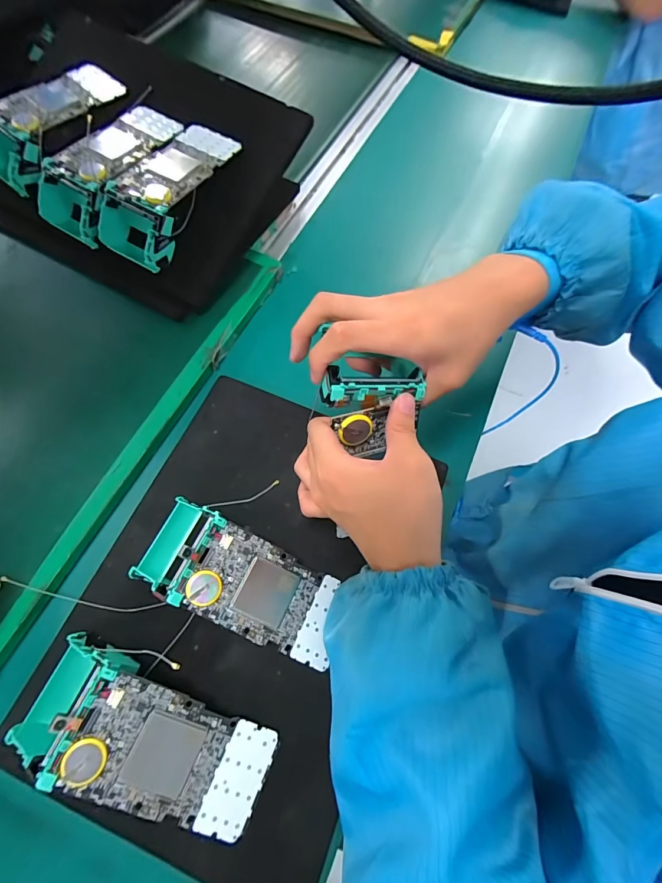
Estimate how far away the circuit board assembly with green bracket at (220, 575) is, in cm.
29.7
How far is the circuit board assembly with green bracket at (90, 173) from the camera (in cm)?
41.1
